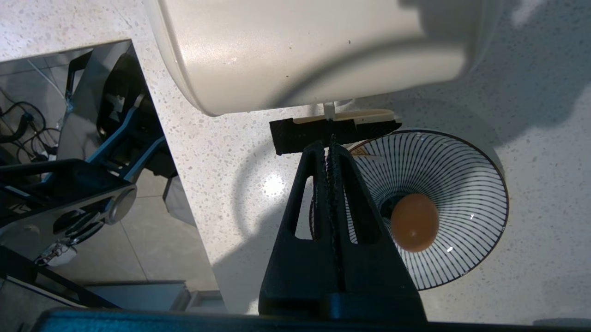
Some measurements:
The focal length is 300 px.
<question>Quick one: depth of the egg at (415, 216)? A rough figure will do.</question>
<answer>25 centimeters.</answer>
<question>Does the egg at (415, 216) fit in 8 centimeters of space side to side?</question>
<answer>Yes.</answer>
